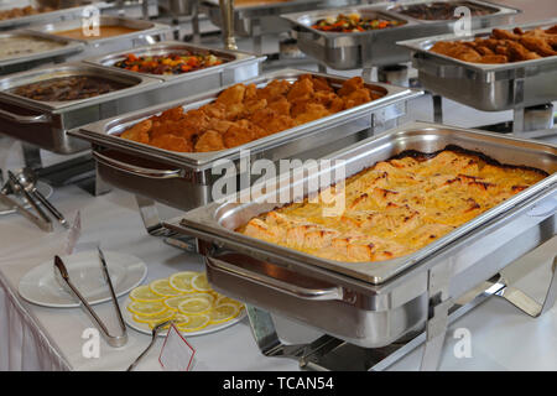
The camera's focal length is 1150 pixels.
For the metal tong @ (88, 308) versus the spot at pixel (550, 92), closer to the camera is the metal tong @ (88, 308).
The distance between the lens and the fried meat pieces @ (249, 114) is 2.11 metres.
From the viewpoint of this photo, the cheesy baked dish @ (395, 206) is 1.66 metres away.
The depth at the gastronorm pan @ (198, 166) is 1.82 metres.
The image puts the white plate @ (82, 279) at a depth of 1.88 metres.
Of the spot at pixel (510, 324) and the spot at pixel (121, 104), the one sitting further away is the spot at pixel (121, 104).
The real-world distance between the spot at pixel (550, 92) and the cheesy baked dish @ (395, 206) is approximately 0.81 metres.
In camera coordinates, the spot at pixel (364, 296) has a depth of 1.43 metres.
